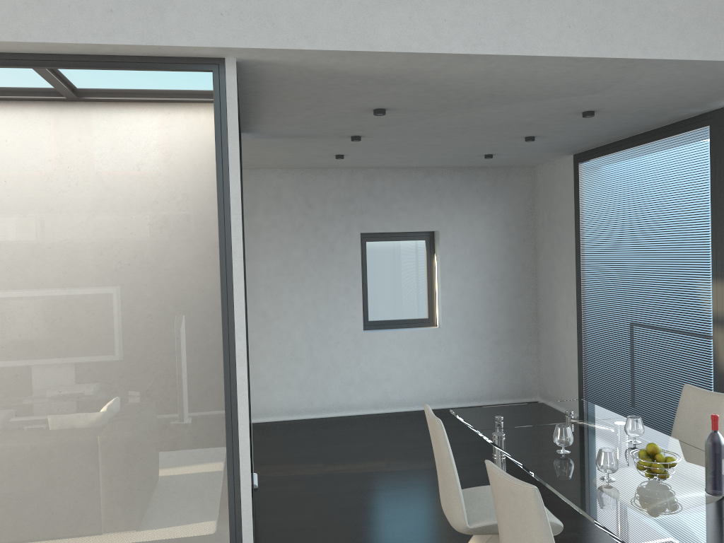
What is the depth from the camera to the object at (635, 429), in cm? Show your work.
Edge pixels: (634, 415), (634, 444)
Real size across the view ≈ 15.0 cm
Apparent size = 444 − 415 = 29 px
Focal length ≈ 630 px
Depth = focal length × real size / apparent size = 630 × 15.0 / 29 = 325.9 cm
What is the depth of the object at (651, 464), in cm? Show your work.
Edge pixels: (630, 455), (680, 457)
Real size across the view ≈ 21.8 cm
Apparent size = √((680 − 630)² + (457 − 455)²) = 50 px
Depth = focal length × real size / apparent size = 630 × 21.8 / 50 = 274.7 cm
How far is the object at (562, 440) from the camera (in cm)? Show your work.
Edge pixels: (563, 423), (563, 454)
Real size across the view ≈ 15.7 cm
Apparent size = 454 − 423 = 31 px
Depth = focal length × real size / apparent size = 630 × 15.7 / 31 = 319.1 cm
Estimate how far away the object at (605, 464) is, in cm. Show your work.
Edge pixels: (606, 447), (606, 482)
Real size across the view ≈ 15.4 cm
Apparent size = 482 − 447 = 35 px
Depth = focal length × real size / apparent size = 630 × 15.4 / 35 = 277.2 cm
